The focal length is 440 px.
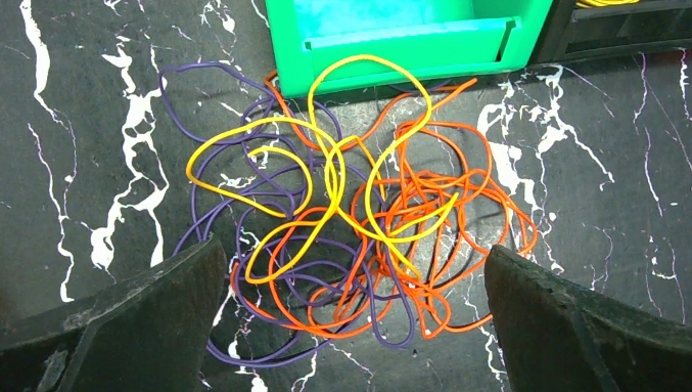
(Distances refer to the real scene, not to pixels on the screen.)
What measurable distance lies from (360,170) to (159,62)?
0.379 ft

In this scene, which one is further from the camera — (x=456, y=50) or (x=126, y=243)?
(x=126, y=243)

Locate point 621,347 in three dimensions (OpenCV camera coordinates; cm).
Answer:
(4.6, 2.5, 7.1)

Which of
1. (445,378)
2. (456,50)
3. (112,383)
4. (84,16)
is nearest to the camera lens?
(112,383)

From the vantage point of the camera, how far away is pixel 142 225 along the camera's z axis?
0.228 m

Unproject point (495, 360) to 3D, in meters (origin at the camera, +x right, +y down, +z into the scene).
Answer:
(0.087, 0.095, 0.253)

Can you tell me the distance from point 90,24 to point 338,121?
0.433 feet

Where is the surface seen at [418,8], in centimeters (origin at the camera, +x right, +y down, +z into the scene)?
(3.9, -10.0, 23.4)

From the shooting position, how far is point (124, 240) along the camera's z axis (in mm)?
228

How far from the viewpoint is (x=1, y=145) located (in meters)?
0.219

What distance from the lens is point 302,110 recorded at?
0.766ft

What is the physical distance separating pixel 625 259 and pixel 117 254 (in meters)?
0.286

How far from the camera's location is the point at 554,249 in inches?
9.95

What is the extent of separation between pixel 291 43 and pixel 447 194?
11.5 cm

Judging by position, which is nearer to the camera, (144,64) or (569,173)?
(144,64)

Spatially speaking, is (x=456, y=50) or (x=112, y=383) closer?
(x=112, y=383)

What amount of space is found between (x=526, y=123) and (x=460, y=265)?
8.9 cm

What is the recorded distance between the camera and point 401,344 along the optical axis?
227mm

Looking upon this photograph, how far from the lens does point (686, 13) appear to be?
207 millimetres

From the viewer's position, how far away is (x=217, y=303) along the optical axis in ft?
0.473

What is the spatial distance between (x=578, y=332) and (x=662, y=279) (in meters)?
0.231

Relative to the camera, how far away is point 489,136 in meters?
0.245

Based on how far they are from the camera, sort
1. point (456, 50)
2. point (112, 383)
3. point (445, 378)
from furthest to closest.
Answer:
point (445, 378) → point (456, 50) → point (112, 383)
